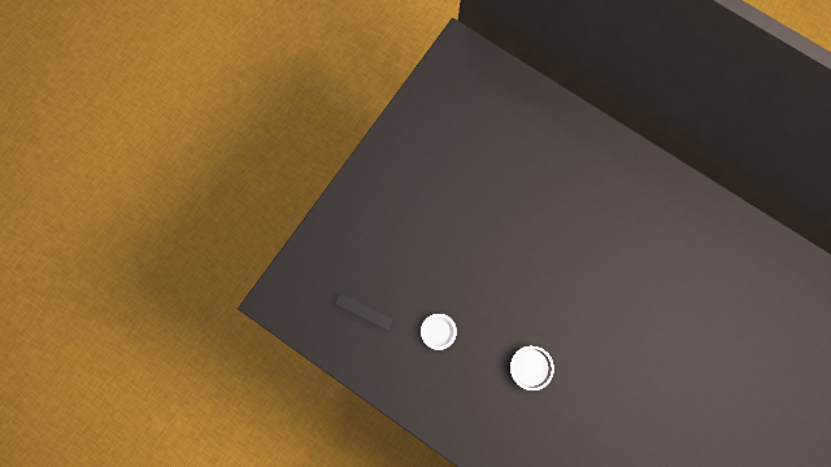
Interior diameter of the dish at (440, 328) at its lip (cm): 4.7 centimeters
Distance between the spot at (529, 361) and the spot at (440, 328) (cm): 14.7 centimeters
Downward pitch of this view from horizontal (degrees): 80°
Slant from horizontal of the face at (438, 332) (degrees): 0°
